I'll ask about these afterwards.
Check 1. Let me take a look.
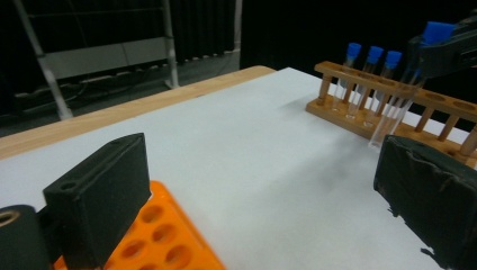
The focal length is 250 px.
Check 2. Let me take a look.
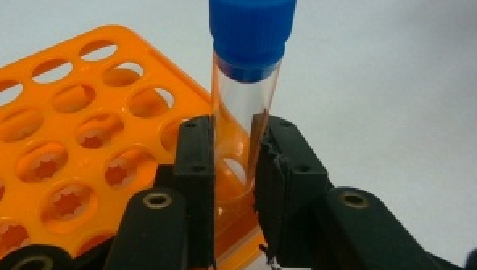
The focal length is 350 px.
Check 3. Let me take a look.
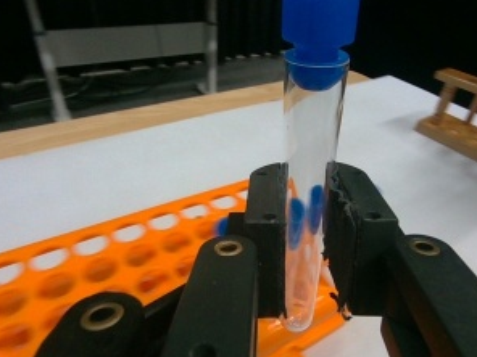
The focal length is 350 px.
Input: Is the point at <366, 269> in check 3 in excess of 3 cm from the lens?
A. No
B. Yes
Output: B. Yes
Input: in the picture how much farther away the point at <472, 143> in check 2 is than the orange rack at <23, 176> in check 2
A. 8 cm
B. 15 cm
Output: A. 8 cm
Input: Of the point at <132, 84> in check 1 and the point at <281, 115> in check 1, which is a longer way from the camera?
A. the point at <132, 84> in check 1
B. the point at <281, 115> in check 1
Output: A. the point at <132, 84> in check 1
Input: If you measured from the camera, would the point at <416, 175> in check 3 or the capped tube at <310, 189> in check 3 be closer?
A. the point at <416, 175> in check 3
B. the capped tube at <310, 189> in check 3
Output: B. the capped tube at <310, 189> in check 3
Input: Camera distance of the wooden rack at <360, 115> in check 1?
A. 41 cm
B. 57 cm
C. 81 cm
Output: A. 41 cm
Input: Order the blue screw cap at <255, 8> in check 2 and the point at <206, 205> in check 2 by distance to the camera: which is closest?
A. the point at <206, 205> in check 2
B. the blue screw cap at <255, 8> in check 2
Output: B. the blue screw cap at <255, 8> in check 2
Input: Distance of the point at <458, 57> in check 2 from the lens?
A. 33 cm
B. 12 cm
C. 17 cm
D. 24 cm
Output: D. 24 cm
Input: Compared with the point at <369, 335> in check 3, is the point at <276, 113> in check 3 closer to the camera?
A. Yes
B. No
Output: B. No
